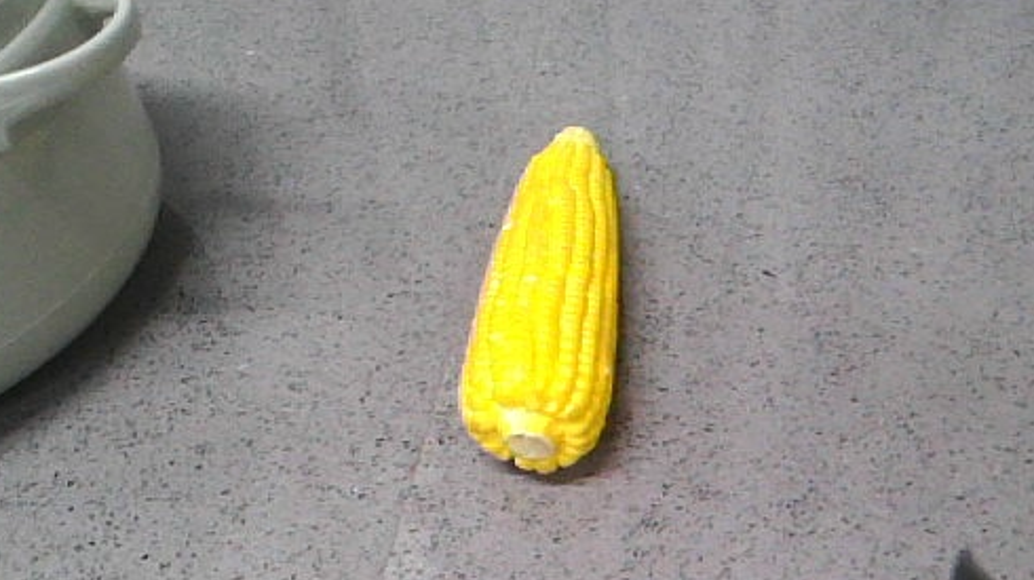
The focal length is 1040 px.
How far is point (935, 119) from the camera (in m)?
0.504
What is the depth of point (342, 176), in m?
0.490
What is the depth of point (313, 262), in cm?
44.8
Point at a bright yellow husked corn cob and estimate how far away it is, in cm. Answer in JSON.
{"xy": [534, 393], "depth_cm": 33.6}
